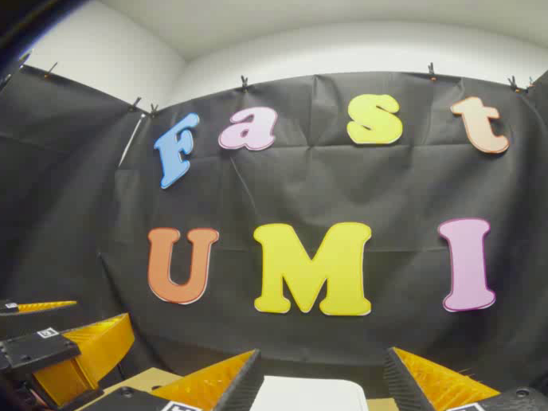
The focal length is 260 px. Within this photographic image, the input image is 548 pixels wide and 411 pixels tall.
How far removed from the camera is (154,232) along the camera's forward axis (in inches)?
36.08

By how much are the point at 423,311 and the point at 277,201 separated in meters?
0.580

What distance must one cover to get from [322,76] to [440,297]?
102.0 centimetres

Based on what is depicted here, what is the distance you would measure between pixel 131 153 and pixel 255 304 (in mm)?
1008

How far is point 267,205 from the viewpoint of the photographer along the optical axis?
815 mm

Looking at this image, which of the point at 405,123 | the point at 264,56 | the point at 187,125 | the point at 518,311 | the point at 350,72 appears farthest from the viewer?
the point at 264,56

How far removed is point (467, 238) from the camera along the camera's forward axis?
21.71 inches

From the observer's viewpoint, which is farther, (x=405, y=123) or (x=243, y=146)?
(x=243, y=146)

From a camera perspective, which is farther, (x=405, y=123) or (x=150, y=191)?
(x=150, y=191)

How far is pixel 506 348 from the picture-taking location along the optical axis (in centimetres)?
39.5

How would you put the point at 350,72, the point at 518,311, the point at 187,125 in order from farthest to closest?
the point at 187,125, the point at 350,72, the point at 518,311

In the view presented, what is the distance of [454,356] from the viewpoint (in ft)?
1.548

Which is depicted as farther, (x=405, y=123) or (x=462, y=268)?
(x=405, y=123)

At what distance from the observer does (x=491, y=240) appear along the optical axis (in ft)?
1.700

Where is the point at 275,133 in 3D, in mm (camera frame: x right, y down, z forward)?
(-5, -303, 908)

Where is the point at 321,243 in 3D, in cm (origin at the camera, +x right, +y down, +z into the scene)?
(13.7, 12.4, 71.9)

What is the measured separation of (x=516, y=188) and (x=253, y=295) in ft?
3.034

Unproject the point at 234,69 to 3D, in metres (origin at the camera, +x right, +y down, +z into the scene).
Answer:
(-0.264, -0.870, 1.223)

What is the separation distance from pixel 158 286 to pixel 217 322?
282 millimetres

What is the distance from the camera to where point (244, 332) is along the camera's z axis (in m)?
0.693

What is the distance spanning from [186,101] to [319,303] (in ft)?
3.912

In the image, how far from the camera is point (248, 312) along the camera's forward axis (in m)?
0.715

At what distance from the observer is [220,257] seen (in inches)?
31.68
